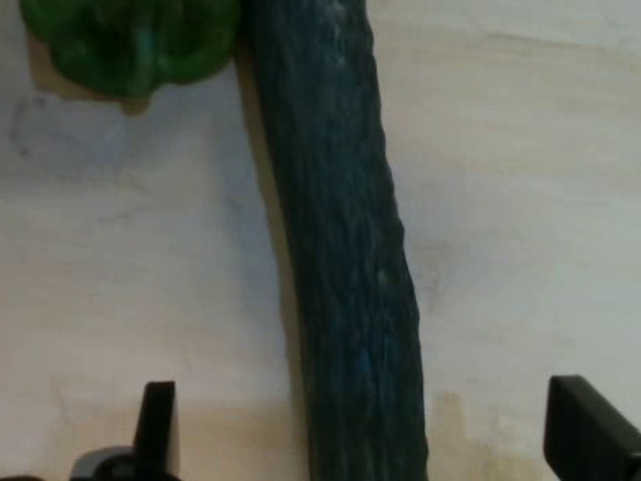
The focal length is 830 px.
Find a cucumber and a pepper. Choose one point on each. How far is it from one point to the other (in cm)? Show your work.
Cucumber: at (304, 8), depth ≈ 24.4 cm
Pepper: at (134, 11), depth ≈ 24.1 cm
Gap across the image ≈ 4.9 cm
Depth gap = 24.4 − 24.1 = 0.3 cm
Total distance = √(gap across the image² + depth gap²) = √(4.9² + 0.3²) = 4.9 cm
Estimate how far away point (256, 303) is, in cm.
26.5
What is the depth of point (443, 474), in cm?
24.9
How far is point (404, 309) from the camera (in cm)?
22.8
